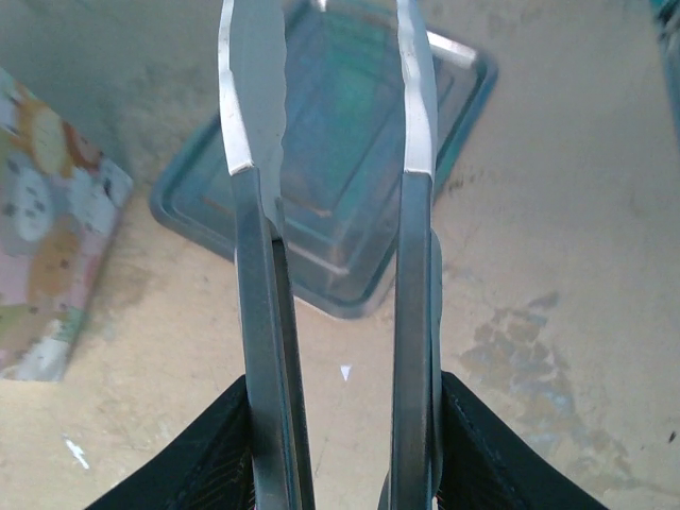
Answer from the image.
Prompt: What distance is there between the spot at 128,201 and the spot at 94,391 (meters)?
Response: roughly 0.188 m

Prompt: How far off is the spot at 255,27 from the tray at pixel 345,128 (meters)?
Response: roughly 0.338 m

Prompt: What's the camera depth reading for the spot at 255,27 (meters)?
Response: roughly 0.125 m

Prompt: Which is nearer to the camera, would you say: the spot at 128,201 or the spot at 420,142?
Response: the spot at 420,142

Prompt: The spot at 432,327 nearer to the lens than the tray at pixel 345,128? Write 1 for yes and 0 for no.
Response: 1

Prompt: Could you tell me how far apart the spot at 420,142 and the spot at 432,327 really are (meters)?
Response: roughly 0.041 m

Prompt: Estimate how far from the lens the spot at 94,391 is. Give it in meters.
Response: roughly 0.372 m

